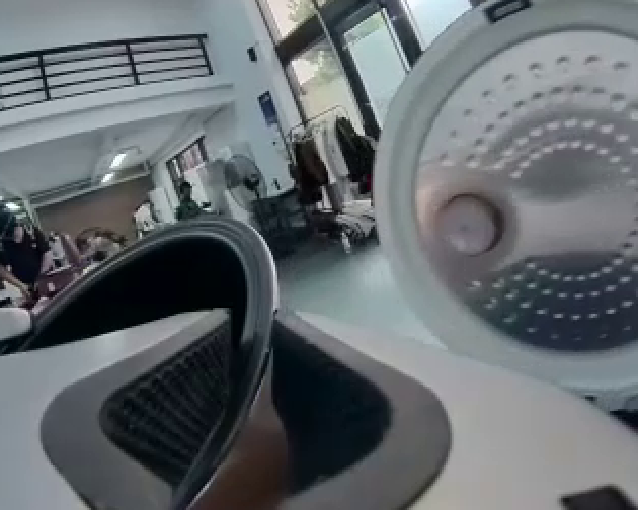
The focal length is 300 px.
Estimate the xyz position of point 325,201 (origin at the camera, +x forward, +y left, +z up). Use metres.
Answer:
(4.253, -0.095, 0.728)

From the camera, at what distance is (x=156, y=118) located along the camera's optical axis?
375.3 centimetres

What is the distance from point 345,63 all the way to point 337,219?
185.3 cm

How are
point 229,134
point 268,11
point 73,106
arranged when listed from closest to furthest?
point 73,106, point 268,11, point 229,134

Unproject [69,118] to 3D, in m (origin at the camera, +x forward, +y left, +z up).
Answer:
(2.837, 3.166, 1.591)

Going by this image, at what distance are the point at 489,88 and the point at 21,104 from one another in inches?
195.95

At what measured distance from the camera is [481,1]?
201.2 centimetres

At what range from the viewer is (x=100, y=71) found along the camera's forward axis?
122.76 inches

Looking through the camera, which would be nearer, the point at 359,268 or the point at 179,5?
the point at 359,268

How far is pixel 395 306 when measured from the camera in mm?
2218

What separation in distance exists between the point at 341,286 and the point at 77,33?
4.846 meters

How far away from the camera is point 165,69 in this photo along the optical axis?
146.37 inches

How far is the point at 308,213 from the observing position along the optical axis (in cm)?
415.8

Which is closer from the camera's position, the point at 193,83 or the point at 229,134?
the point at 193,83

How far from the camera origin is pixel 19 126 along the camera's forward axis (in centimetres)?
243.4

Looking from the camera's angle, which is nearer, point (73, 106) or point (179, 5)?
point (73, 106)

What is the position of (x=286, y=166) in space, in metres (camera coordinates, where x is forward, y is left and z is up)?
(4.228, 0.440, 1.234)

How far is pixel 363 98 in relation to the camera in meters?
3.276

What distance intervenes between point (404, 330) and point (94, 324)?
190.6cm

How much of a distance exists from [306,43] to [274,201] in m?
2.236

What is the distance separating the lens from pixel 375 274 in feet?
9.072

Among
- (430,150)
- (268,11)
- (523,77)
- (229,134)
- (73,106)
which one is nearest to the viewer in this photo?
(523,77)

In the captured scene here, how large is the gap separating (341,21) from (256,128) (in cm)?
207.2
